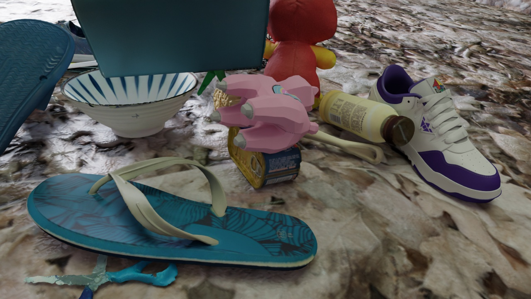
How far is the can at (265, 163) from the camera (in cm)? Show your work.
Edge pixels: (229, 154), (301, 154)
Physical size across the line of sight ≈ 9.3 cm
Apparent size = 301 - 229 = 72 px
Focal length ≈ 380 px
Distance from the camera = focal length × physical size / apparent size = 380 × 9.3 / 72 = 49.1 cm
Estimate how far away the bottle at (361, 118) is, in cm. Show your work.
Edge pixels: (319, 102), (413, 134)
Physical size across the line of sight ≈ 14.7 cm
Apparent size = √((413 - 319)² + (134 - 102)²) = 99 px
Distance from the camera = focal length × physical size / apparent size = 380 × 14.7 / 99 = 56.4 cm
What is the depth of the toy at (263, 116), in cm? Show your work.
Edge pixels: (211, 115), (308, 115)
Physical size across the line of sight ≈ 12.0 cm
Apparent size = 308 - 211 = 97 px
Distance from the camera = focal length × physical size / apparent size = 380 × 12.0 / 97 = 47.0 cm
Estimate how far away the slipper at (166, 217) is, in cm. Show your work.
Edge pixels: (27, 204), (307, 224)
Physical size across the line of sight ≈ 27.5 cm
Apparent size = √((307 - 27)² + (224 - 204)²) = 281 px
Distance from the camera = focal length × physical size / apparent size = 380 × 27.5 / 281 = 37.2 cm
